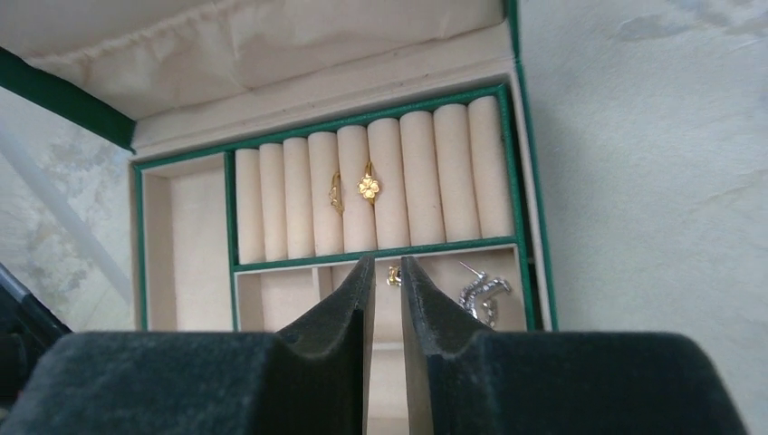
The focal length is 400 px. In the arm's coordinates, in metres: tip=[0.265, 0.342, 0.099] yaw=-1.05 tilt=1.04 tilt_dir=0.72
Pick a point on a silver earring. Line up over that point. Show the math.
Silver earring: at (480, 292)
Going straight down, the gripper lands at: (437, 265)
Error right in the picture: about 0.030 m
Error up in the picture: about -0.014 m
Picture right, in the arm's axes = (cos(yaw), sin(yaw)) = (cos(-1.05), sin(-1.05)) = (0.498, -0.867)
Picture up, in the arm's axes = (-sin(yaw), cos(yaw)) = (0.867, 0.498)
Move = error right * picture right + error up * picture up = 0.030 * (0.498, -0.867) + (-0.014) * (0.867, 0.498) = (0.003, -0.033) m
Goal = tip + move = (0.265, 0.342) + (0.003, -0.033) = (0.268, 0.309) m
Length of the move = sqrt(0.003^2 + (-0.033)^2) = 0.033 m
Lined up already (within 0.02 m)? 0.033 >= 0.02, so no
